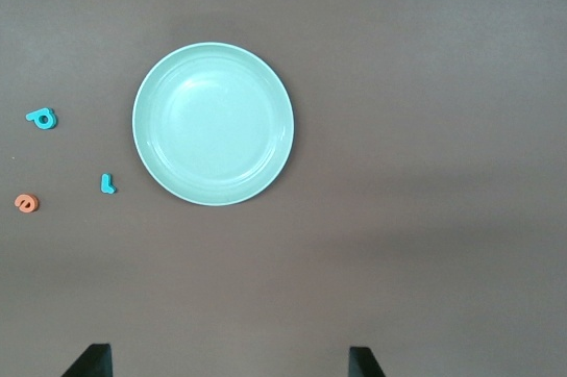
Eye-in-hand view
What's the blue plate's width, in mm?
198 millimetres
